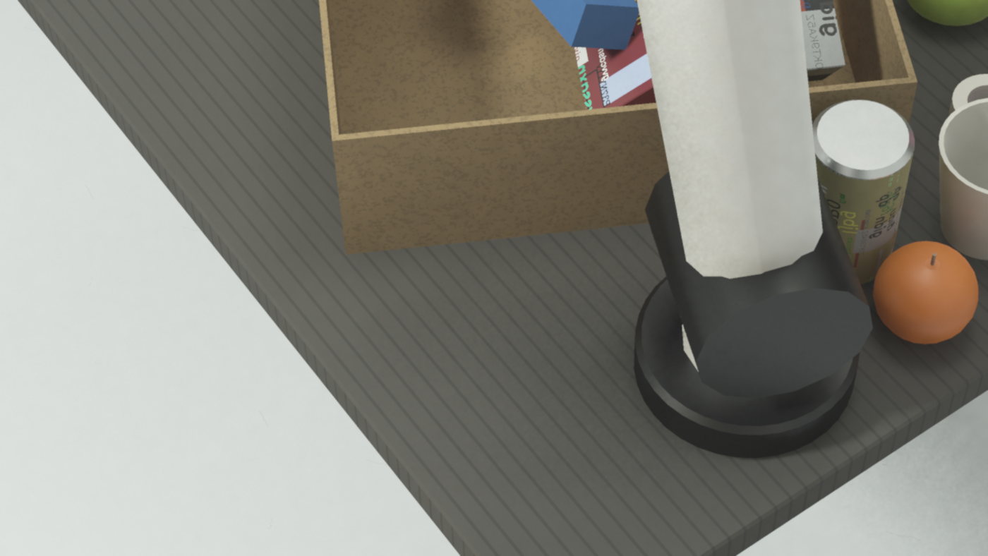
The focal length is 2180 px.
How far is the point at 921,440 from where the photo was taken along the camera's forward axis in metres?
2.29

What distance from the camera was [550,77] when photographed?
157.9cm

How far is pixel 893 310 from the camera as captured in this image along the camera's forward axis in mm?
1404

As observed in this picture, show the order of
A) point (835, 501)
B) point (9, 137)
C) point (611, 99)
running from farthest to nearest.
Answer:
point (9, 137), point (835, 501), point (611, 99)

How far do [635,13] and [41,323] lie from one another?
113.9 cm

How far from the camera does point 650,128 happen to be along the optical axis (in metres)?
1.42

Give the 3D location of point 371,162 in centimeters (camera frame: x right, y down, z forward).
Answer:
(-7.9, -7.5, 141.6)

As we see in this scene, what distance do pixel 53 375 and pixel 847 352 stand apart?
123.9cm

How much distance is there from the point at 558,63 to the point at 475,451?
1.097 ft

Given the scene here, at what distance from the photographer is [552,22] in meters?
1.47

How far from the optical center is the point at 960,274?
1399 millimetres

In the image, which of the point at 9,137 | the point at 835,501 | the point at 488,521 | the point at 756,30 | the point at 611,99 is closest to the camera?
the point at 756,30

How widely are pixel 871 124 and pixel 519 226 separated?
0.25 m

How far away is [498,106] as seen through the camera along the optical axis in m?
1.56

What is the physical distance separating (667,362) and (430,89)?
0.31m

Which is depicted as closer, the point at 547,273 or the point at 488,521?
the point at 488,521

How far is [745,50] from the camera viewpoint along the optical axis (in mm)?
1112

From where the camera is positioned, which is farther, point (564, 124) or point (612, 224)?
point (612, 224)

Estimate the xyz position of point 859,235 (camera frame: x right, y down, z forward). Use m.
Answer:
(0.237, -0.028, 1.416)

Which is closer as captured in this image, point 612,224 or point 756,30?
point 756,30

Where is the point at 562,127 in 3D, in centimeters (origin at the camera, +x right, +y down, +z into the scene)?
(4.4, -9.7, 141.0)

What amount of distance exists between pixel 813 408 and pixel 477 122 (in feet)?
0.92

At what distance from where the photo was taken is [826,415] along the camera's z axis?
1.37 m
